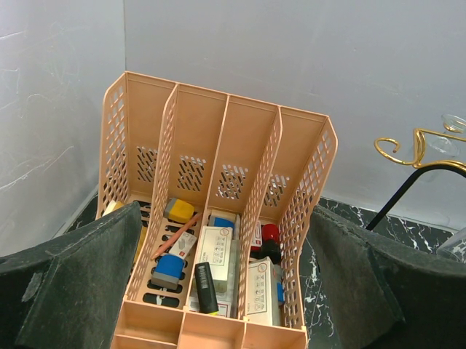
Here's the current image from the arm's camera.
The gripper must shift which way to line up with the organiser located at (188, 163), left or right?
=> Left
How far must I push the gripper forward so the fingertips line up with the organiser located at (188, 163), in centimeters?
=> 27.8 cm
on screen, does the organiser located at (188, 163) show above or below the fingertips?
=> Above
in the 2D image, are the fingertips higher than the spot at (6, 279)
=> Yes
